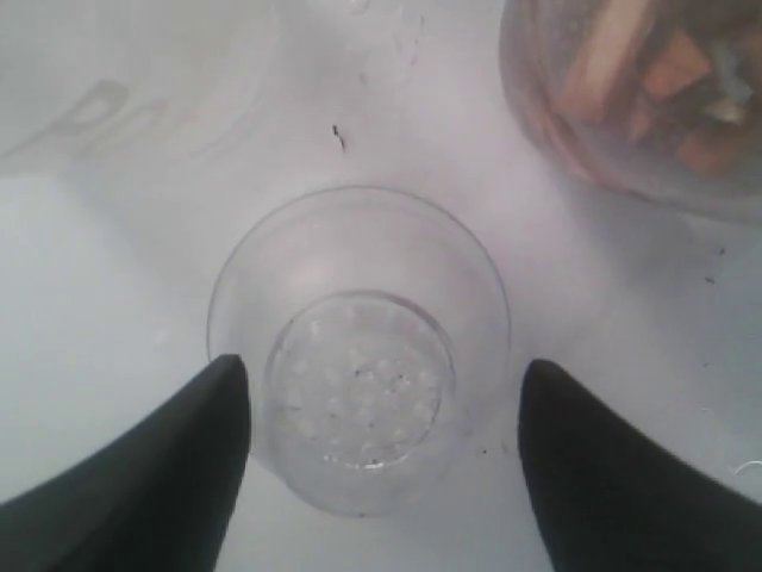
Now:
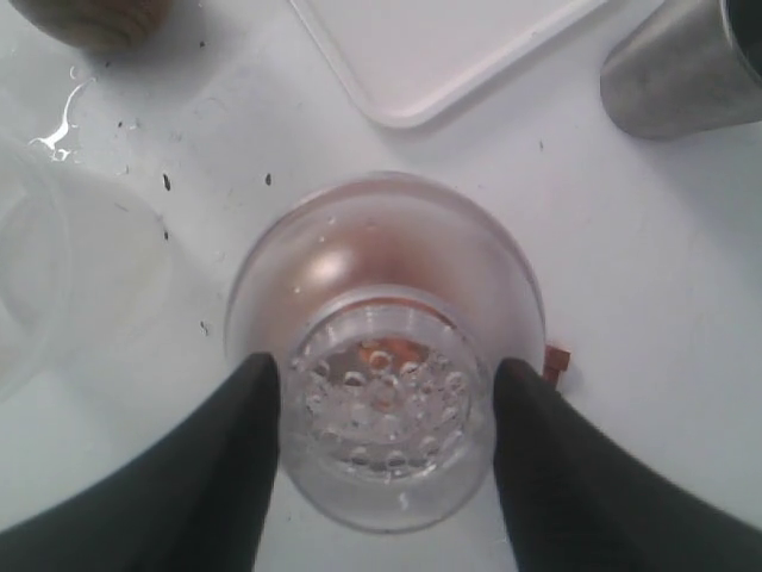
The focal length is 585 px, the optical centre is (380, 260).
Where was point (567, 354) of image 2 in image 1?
out of view
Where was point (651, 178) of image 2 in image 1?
out of view
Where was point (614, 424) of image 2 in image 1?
out of view
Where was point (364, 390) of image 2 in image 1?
moved
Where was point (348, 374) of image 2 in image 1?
moved
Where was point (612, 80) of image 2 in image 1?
out of view
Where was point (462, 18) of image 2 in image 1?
out of view
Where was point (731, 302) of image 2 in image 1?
out of view
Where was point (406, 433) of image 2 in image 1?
moved
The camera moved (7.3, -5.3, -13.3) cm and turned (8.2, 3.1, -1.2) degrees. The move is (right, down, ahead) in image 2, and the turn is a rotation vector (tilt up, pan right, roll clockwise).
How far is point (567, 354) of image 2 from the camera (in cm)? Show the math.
Match in image 1: out of view, so can't triangulate
Depth by eye ≈ 32.2 cm
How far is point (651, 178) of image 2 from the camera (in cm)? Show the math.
Match in image 1: out of view, so can't triangulate
Depth by eye ≈ 33.6 cm
